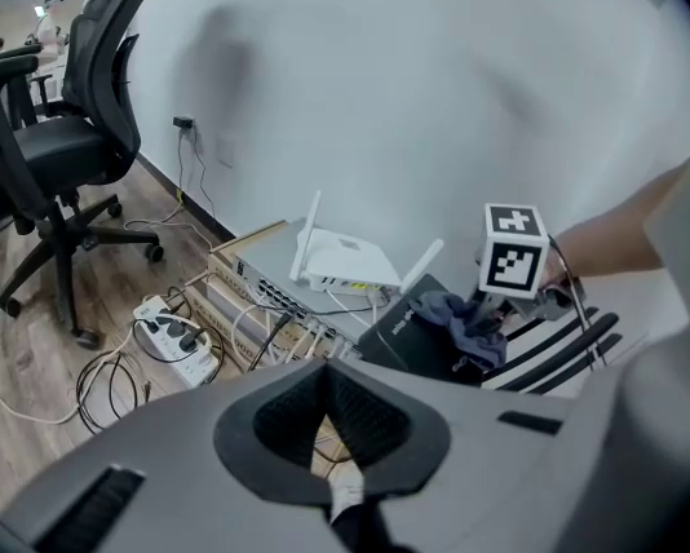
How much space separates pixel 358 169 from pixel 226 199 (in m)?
0.504

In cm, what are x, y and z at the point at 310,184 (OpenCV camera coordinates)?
(-8.3, -23.2, 45.1)

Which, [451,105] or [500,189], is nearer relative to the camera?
[451,105]

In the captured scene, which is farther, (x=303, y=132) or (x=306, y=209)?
(x=306, y=209)

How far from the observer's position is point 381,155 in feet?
1.176

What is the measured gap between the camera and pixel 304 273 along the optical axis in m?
0.265

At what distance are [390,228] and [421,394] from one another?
402mm

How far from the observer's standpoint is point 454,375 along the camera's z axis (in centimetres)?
22.4

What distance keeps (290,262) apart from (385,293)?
0.165 metres

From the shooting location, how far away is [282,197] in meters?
0.503

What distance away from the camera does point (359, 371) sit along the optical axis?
0.094 m

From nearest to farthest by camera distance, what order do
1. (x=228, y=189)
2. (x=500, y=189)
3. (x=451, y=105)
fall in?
(x=451, y=105), (x=500, y=189), (x=228, y=189)

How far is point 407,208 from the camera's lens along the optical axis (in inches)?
15.63

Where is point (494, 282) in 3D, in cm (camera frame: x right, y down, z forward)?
(16.3, 0.8, 18.9)

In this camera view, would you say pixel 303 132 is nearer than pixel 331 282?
No

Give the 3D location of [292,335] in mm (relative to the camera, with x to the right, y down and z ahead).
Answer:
(-83, 97, 304)

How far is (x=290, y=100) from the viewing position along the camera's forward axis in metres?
0.350

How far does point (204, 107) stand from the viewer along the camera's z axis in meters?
0.429

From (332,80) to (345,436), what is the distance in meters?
0.544

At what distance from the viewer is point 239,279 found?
29.0cm

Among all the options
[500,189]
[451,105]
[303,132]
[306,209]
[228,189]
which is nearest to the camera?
[451,105]

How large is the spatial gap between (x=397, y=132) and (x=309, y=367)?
41.9cm

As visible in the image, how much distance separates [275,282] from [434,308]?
9.20 inches
